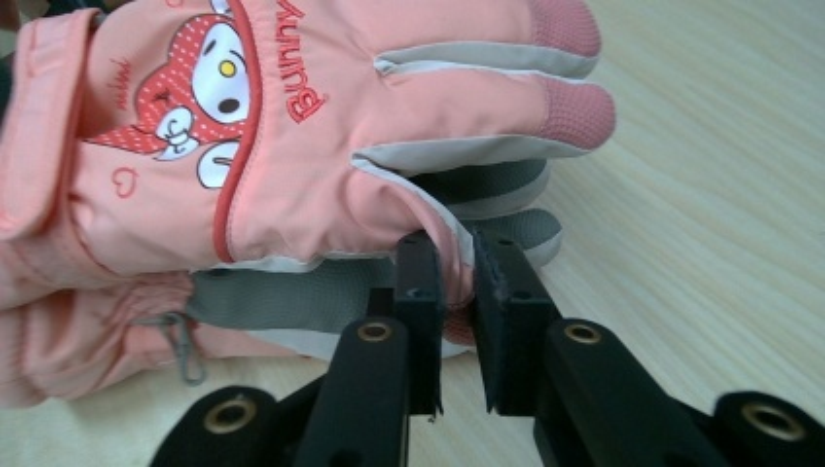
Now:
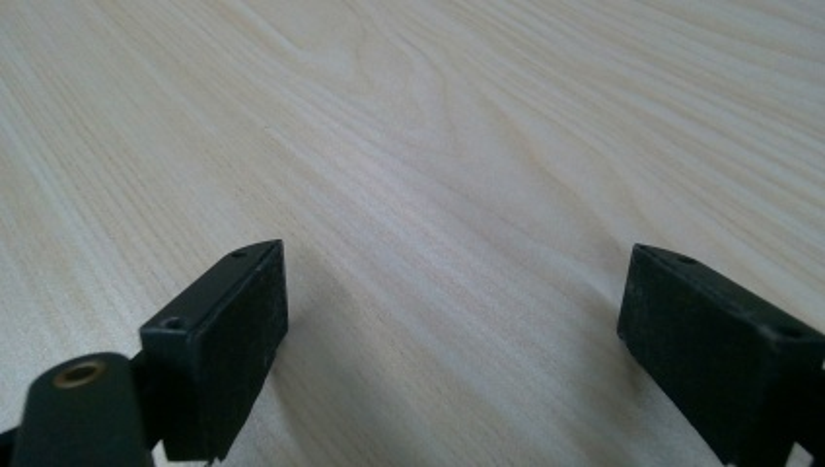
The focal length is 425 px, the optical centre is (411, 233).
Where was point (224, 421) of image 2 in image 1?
on the gripper
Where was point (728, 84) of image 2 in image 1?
[696, 274]
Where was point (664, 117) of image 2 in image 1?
[639, 296]
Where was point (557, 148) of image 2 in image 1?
hidden
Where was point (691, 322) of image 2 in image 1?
on the gripper
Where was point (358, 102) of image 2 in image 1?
hidden
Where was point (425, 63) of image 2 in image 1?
hidden
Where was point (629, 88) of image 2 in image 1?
[618, 266]
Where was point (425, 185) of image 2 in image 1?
hidden
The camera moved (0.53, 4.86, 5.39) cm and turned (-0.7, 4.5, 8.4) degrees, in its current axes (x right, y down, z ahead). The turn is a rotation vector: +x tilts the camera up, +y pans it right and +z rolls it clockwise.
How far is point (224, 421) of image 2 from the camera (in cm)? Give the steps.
Same point in image 1: it moves with the camera, so can't triangulate
Depth by eye ≈ 6.2 cm
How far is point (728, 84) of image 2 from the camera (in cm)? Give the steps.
Same point in image 1: (696, 274)
Lens distortion: small
With the camera's turn undone = (696, 274) rotated by (0.7, -4.5, -8.4) degrees = (652, 229)
Parallax in y = 229 − 84 = 145 px
Pixels from centre = 229 − 233 = -4 px
Depth = (focal length × move down − pixels from centre × move ahead) ÷ parallax = (425 × 4.86 − (-4) × 5.39) ÷ 145 = (2065.5 − (-21.56)) ÷ 145 = 2087.06 ÷ 145 = 14.4 cm
